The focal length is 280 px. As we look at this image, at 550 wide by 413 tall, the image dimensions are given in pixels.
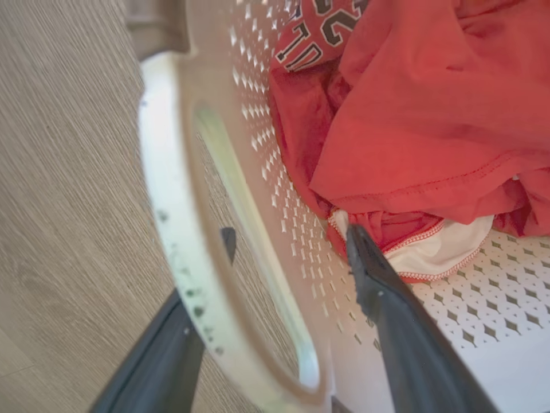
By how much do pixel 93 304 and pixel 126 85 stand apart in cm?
20.2

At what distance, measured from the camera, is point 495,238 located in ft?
0.58

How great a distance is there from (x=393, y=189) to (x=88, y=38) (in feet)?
0.76

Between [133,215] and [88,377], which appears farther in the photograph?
[88,377]

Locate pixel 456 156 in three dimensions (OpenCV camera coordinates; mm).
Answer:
(87, -24, 127)

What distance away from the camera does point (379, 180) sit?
0.13m

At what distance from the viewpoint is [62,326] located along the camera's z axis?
0.29m

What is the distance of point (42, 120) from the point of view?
0.22 meters

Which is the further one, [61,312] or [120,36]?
[61,312]

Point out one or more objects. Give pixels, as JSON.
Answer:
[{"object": "white handle", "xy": [175, 201]}]

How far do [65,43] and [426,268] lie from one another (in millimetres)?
290

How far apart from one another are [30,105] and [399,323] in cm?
28.3

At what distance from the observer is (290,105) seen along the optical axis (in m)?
0.15

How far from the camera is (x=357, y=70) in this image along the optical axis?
12.1 cm

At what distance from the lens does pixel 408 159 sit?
12.7 centimetres

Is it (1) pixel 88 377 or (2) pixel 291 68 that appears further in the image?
(1) pixel 88 377

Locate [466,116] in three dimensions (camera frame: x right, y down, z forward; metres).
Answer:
(0.080, -0.038, 0.109)

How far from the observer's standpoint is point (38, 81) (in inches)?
8.37
